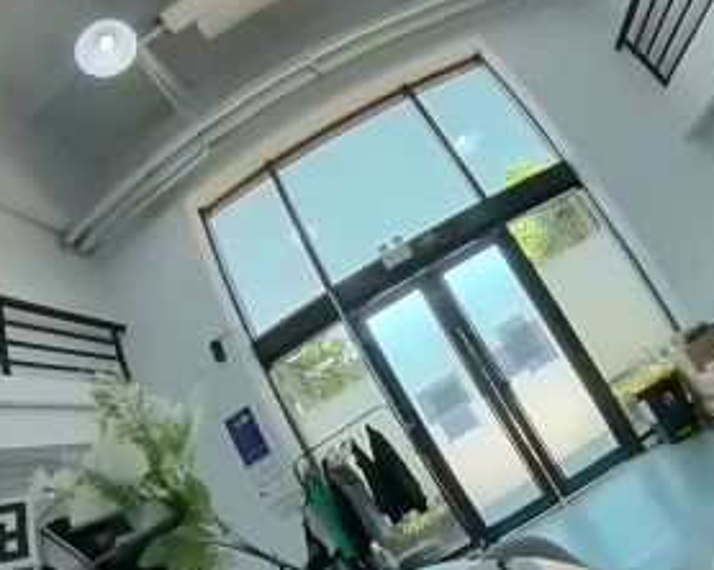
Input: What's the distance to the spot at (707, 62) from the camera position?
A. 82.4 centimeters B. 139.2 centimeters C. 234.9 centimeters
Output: C
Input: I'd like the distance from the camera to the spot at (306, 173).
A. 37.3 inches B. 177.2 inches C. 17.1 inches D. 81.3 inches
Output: B
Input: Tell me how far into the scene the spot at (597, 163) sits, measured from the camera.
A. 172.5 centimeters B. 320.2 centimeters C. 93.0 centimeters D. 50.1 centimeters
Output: B
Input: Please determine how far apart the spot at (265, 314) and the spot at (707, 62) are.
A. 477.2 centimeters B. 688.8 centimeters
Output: A
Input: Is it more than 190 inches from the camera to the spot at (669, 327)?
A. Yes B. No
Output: B
